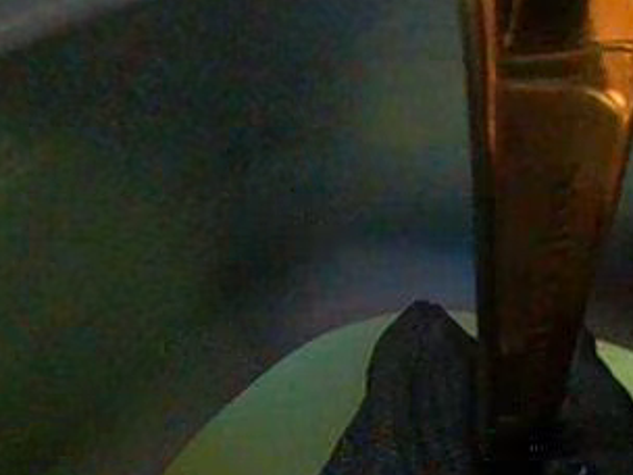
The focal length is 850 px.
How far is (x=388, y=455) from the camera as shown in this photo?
66 millimetres

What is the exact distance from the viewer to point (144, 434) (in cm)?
29.1

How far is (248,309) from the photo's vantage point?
1.088ft

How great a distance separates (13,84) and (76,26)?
0.03m

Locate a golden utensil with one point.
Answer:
(565, 44)

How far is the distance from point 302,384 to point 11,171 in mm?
151

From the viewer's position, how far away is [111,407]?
276 millimetres

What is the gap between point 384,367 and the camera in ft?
0.26

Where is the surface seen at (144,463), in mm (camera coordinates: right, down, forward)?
(-58, 77, 288)

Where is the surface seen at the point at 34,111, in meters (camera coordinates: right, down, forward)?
(-0.070, -0.031, 0.223)

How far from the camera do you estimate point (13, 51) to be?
8.54 inches

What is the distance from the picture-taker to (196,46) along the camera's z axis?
0.888 feet

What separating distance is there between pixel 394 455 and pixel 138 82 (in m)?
0.20

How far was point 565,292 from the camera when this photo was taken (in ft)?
0.20
